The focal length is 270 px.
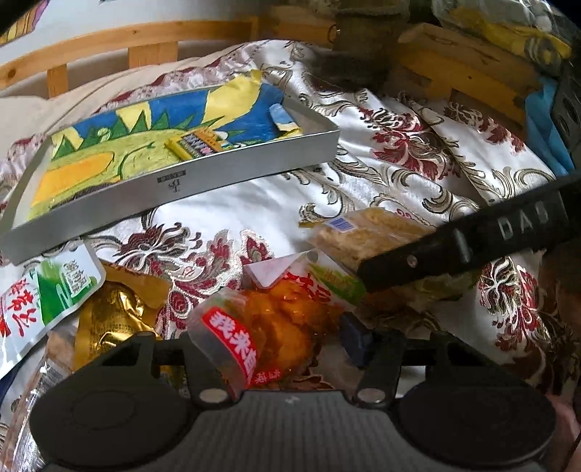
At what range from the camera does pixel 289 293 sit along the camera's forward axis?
5.82 inches

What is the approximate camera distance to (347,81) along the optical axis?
14.50 inches

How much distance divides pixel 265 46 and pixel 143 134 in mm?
308

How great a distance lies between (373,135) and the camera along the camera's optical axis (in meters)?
0.327

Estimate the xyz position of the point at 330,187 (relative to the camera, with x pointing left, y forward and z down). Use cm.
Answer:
(-3.5, 25.1, -6.2)

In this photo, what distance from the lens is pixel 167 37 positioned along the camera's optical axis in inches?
15.95

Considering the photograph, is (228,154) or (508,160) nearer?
(228,154)

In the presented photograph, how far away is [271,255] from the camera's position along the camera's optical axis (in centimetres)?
19.5

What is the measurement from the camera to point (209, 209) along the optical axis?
0.679 ft

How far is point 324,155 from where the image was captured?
261mm

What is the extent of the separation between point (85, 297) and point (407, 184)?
312 millimetres

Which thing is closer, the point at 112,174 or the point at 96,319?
the point at 96,319

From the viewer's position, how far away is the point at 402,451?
0.039 m

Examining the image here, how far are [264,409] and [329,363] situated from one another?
0.093 m

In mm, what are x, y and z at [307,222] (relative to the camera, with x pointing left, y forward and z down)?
(-12, 221, -25)

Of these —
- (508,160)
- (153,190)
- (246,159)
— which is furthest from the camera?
(508,160)

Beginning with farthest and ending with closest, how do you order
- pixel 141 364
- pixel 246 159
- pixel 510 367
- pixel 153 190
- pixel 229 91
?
pixel 229 91 > pixel 246 159 > pixel 153 190 > pixel 510 367 > pixel 141 364

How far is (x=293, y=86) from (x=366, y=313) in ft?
1.213

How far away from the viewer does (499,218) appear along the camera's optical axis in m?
0.069

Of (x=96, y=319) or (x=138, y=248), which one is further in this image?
(x=138, y=248)

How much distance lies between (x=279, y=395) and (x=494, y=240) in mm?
81

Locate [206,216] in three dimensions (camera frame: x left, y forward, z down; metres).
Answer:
(0.067, 0.201, -0.028)

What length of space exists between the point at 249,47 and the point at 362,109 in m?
0.290
